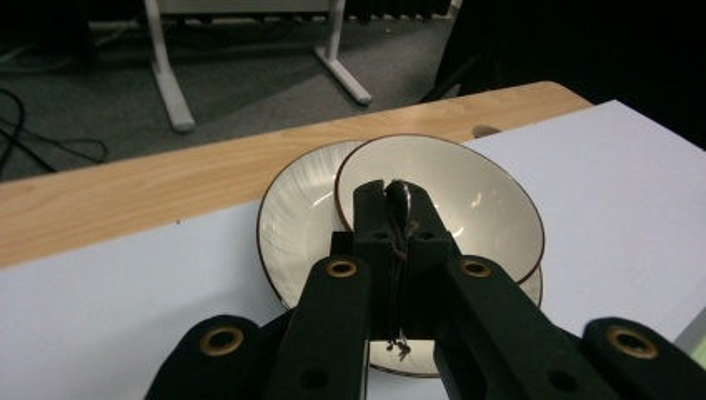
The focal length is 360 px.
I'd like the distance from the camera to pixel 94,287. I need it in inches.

Around 7.9 in.

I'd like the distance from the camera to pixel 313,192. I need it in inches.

Around 10.3 in.

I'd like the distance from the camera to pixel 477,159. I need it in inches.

Around 9.0 in.

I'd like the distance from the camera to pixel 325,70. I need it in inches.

Around 68.1 in.

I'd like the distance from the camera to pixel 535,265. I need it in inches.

Around 6.8 in.

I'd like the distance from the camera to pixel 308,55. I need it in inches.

Around 71.1 in.

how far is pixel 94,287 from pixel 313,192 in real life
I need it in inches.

Around 5.6 in.

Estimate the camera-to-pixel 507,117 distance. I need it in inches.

Around 18.3 in.

